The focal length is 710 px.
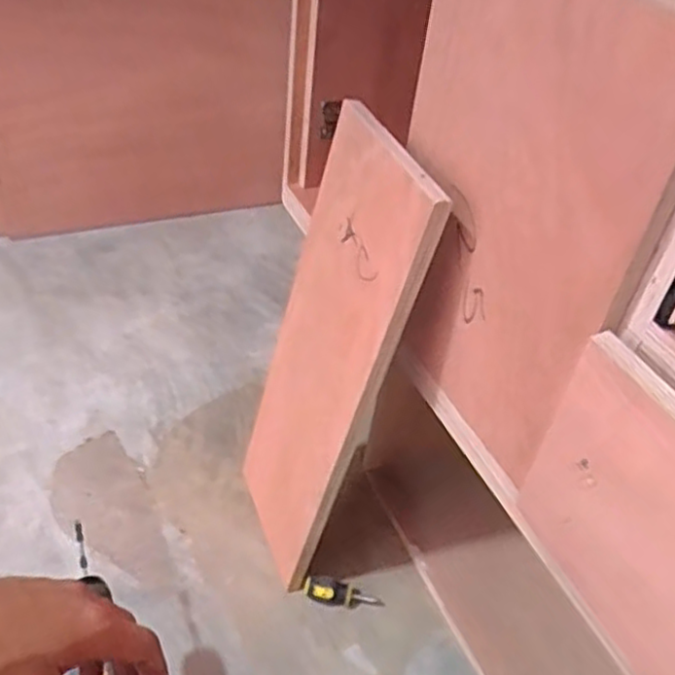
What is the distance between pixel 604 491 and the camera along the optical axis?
1.733 feet

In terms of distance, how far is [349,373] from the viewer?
743 mm

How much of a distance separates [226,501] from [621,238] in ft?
2.329

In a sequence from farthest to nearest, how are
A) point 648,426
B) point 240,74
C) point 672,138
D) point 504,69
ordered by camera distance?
point 240,74 > point 504,69 > point 648,426 > point 672,138

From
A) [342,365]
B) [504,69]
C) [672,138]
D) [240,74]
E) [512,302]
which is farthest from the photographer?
[240,74]

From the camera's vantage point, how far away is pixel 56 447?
1.046m

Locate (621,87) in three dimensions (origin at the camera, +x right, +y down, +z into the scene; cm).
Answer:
(18.0, -15.9, 45.2)

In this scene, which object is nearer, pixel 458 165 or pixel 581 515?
pixel 581 515

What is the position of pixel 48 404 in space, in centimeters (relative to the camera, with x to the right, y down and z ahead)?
(-44.8, 10.3, 110.2)

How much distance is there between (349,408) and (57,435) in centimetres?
53.9

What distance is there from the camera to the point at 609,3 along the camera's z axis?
17.47 inches

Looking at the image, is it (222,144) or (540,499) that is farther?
(222,144)

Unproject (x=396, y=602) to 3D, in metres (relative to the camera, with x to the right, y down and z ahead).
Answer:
(0.076, 0.342, 0.920)

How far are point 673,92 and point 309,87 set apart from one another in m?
0.577

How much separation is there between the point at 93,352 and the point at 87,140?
0.456 m

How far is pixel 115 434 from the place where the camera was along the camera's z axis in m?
1.075

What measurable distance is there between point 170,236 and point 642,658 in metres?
1.192

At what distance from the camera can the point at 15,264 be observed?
4.279 ft

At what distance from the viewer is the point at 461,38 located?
58.4 centimetres

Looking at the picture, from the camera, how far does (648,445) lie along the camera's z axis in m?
0.483

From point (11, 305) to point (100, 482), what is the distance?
43.3 centimetres

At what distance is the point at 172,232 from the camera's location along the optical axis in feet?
4.854

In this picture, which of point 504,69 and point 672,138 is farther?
point 504,69
